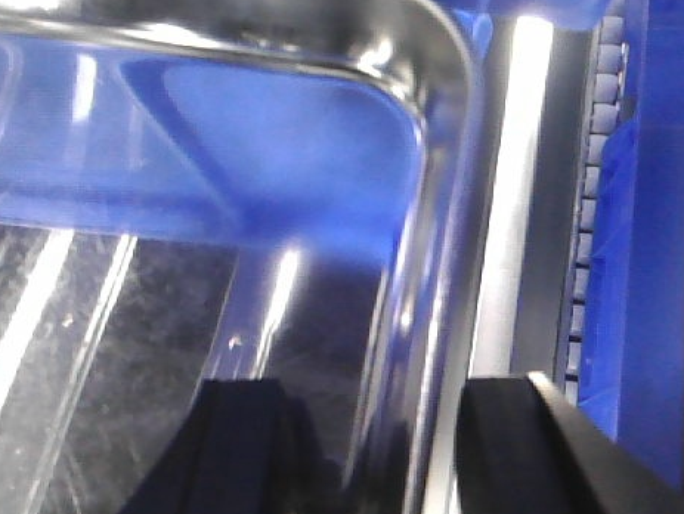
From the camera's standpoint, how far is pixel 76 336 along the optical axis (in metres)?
0.152

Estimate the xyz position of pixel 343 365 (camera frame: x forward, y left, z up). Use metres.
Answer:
(0.185, 0.000, -0.027)

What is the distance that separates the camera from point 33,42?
0.570ft

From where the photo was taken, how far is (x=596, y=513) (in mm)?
81

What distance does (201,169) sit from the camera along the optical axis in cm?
15.3

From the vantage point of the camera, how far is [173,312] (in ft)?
0.487

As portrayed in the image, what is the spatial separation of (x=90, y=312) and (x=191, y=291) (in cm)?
2.1

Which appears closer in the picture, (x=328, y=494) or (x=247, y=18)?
(x=328, y=494)

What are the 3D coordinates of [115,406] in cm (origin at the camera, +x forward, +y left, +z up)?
(15.1, 4.6, -3.0)

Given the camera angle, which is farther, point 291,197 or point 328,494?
point 291,197

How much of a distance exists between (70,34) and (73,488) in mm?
102

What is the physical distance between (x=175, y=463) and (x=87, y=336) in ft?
0.210

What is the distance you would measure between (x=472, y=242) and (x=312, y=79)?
5.3 cm

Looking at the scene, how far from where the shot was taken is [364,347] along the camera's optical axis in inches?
7.30

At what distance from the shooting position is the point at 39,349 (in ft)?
0.515

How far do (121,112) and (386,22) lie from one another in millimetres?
62

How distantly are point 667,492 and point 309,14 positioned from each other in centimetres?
11.5

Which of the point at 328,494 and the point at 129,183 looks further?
the point at 129,183

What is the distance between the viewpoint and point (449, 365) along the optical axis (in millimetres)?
130

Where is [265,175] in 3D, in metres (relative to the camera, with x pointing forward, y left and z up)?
(0.153, 0.016, 0.017)

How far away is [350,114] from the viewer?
15.9 centimetres
